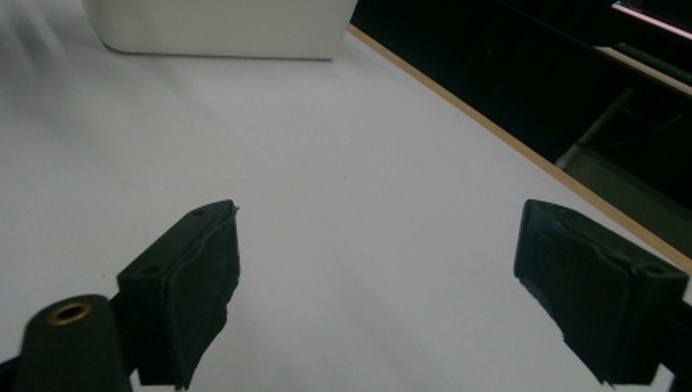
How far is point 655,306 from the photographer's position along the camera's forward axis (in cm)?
6.3

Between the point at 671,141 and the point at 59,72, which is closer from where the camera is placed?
the point at 59,72

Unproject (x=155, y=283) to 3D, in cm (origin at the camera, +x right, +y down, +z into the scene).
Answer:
(-3.3, 1.5, 6.1)

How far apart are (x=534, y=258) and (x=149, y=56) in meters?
0.357

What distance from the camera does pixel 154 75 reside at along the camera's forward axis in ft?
0.992

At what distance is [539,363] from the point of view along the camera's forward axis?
0.215 m

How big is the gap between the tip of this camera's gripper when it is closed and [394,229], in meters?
0.152

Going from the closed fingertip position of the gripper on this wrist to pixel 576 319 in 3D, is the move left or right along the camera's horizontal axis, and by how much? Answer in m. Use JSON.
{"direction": "right", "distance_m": 0.042}

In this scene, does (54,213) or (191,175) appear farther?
(191,175)

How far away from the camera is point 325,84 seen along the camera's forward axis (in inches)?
15.97

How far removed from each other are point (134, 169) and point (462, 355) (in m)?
0.227

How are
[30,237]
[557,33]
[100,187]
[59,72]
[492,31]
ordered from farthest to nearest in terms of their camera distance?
[492,31] > [557,33] > [59,72] > [100,187] > [30,237]

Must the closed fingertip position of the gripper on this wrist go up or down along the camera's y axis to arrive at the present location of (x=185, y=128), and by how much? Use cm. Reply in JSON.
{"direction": "up", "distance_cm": 5.7}

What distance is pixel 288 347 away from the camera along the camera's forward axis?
0.171 metres

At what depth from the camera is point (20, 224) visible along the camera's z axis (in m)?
0.171

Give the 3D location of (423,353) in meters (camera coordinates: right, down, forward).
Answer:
(0.043, 0.087, 0.194)

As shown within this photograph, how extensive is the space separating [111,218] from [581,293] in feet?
0.691

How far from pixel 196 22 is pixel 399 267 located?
11.28 inches

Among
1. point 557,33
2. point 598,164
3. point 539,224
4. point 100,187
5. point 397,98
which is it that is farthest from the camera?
point 598,164

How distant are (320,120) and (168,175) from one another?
0.518 feet

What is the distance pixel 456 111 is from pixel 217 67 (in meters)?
0.307

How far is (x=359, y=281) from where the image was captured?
21.5cm

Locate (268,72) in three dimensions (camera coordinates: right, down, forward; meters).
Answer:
(-0.082, -0.132, 0.380)

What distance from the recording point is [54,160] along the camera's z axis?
205 mm

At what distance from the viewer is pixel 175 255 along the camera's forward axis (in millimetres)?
68

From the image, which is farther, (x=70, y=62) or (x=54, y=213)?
(x=70, y=62)

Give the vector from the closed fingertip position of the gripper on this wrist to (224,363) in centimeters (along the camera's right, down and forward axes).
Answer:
(-6.3, 6.8, 4.5)
